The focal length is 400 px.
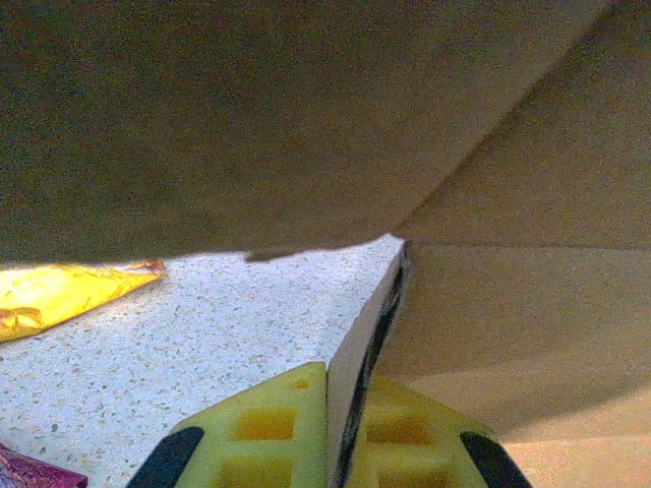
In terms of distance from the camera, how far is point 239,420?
6.7cm

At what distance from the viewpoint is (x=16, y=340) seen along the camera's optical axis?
24.2 centimetres

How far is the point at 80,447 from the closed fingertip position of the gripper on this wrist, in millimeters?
180

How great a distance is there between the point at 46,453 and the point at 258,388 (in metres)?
0.19

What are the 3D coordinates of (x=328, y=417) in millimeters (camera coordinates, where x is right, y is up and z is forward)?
(0, -30, 67)

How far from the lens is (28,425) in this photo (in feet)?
0.67

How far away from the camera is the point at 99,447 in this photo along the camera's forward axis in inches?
7.96

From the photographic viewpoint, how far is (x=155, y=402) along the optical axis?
0.748 feet

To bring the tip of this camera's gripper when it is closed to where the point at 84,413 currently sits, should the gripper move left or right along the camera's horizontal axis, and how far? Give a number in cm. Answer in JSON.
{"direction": "left", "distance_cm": 13.3}

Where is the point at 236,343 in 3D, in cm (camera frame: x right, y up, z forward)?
(-6.2, -6.9, 27.4)

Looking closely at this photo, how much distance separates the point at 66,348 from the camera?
0.24 metres

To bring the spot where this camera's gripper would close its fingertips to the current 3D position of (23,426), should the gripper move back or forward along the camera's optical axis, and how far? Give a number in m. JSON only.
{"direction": "forward", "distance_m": 0.110}

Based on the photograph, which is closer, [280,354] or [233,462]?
[233,462]

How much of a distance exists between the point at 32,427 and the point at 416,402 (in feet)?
0.74

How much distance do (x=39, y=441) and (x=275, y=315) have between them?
156mm

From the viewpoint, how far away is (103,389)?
227mm

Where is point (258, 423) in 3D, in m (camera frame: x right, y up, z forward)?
(-0.012, -0.032, 0.071)

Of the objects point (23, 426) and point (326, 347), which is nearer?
point (23, 426)

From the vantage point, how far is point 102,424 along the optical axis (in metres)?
0.21

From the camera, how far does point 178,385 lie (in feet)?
0.79

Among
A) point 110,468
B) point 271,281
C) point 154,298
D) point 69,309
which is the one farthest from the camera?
point 271,281

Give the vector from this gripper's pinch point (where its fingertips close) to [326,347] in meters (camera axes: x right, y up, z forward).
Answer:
(-0.001, -0.041, 0.194)

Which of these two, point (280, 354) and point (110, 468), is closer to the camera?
point (110, 468)

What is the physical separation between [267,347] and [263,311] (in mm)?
34

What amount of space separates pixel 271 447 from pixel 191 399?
0.654ft

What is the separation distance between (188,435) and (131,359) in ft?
0.71

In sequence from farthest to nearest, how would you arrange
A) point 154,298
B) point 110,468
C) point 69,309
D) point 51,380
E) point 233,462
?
1. point 154,298
2. point 69,309
3. point 51,380
4. point 110,468
5. point 233,462
